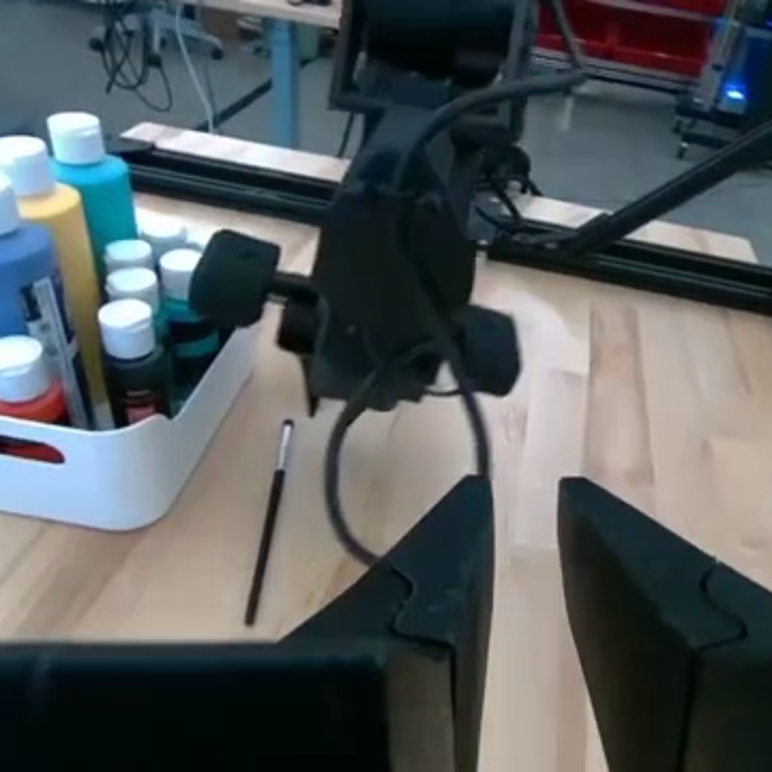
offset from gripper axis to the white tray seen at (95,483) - 20 centimetres left / 11 centimetres down
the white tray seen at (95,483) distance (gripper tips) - 32 centimetres
